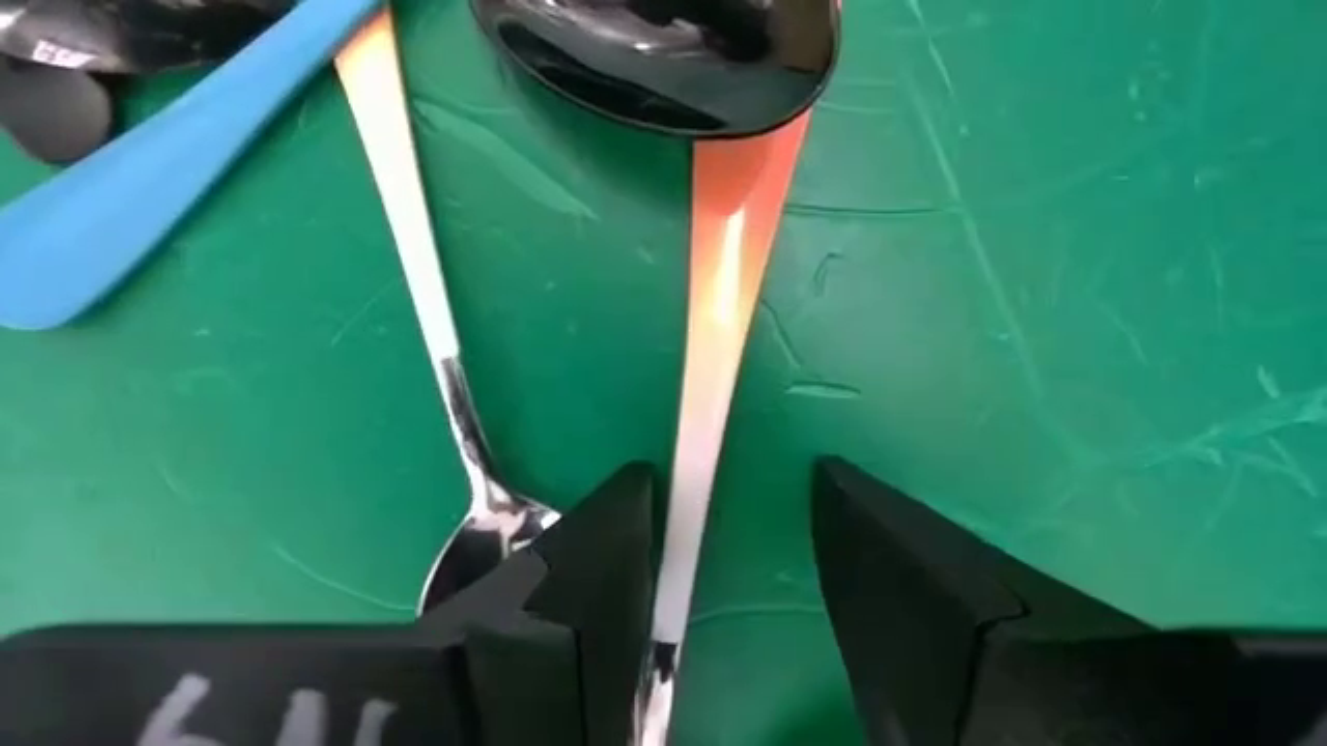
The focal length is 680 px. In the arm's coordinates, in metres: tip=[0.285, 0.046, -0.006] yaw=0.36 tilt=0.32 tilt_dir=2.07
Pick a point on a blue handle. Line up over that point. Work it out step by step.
Blue handle: pixel (168, 175)
Going straight down, the gripper lands at: (733, 486)
Error right in the picture ≈ -0.089 m
Error up in the picture ≈ 0.050 m
Picture right, in the arm's axes = (cos(yaw), sin(yaw)) = (cos(0.36), sin(0.36)) = (0.936, 0.352)
Picture up, in the arm's axes = (-sin(yaw), cos(yaw)) = (-0.352, 0.936)
Move = error right × picture right + error up × picture up = -0.089 × (0.936, 0.352) + 0.050 × (-0.352, 0.936) = (-0.101, 0.015) m
New position = tip + move = (0.285, 0.046) + (-0.101, 0.015) = (0.184, 0.061) m
Length of the move = √((-0.101)² + 0.015²) = 0.102 m
Lined up to begin with (within 0.02 m)? 0.102 ≥ 0.02, so no
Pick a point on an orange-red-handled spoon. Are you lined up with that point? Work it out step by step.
Orange-red-handled spoon: pixel (716, 311)
Going straight down, the gripper lands at: (733, 486)
Error right in the picture ≈ -0.003 m
Error up in the picture ≈ 0.029 m
Picture right, in the arm's axes = (cos(yaw), sin(yaw)) = (cos(0.36), sin(0.36)) = (0.936, 0.352)
Picture up, in the arm's axes = (-sin(yaw), cos(yaw)) = (-0.352, 0.936)
Move = error right × picture right + error up × picture up = -0.003 × (0.936, 0.352) + 0.029 × (-0.352, 0.936) = (-0.013, 0.026) m
New position = tip + move = (0.285, 0.046) + (-0.013, 0.026) = (0.272, 0.072) m
Length of the move = √((-0.013)² + 0.026²) = 0.029 m
Lined up (within 0.02 m)? 0.029 ≥ 0.02, so no
